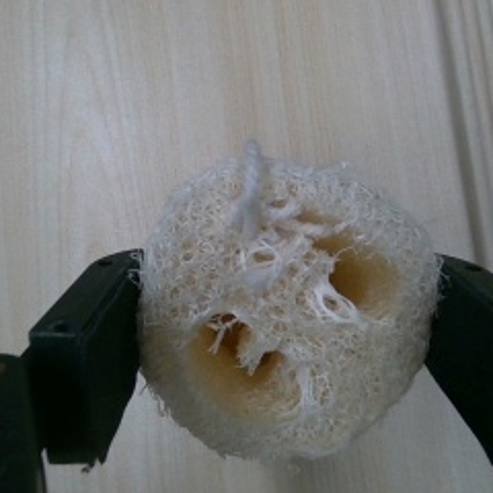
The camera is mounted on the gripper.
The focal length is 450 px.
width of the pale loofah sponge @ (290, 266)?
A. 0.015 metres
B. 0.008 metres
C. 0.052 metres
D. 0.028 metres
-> C
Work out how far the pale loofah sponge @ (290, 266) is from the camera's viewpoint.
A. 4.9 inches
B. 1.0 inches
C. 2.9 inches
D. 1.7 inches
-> C
